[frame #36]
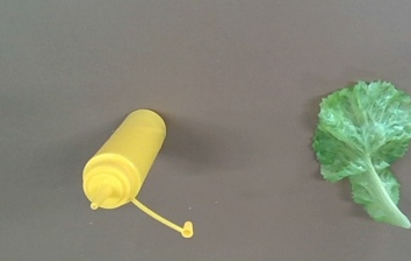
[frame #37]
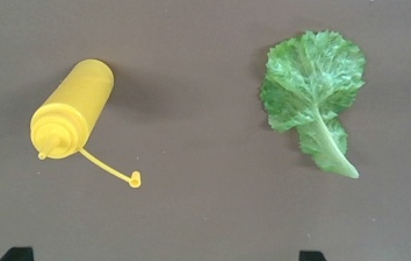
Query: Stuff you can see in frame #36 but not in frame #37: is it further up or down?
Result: up
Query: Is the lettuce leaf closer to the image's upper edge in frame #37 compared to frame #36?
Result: yes
